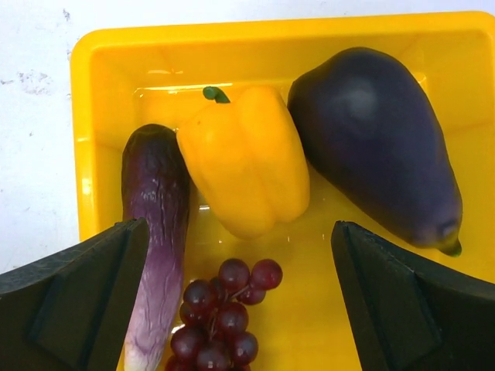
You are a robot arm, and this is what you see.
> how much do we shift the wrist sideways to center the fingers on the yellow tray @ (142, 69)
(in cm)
6 cm left
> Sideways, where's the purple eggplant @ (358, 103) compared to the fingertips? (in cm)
6 cm right
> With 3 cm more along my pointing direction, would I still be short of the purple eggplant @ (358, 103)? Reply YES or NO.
YES
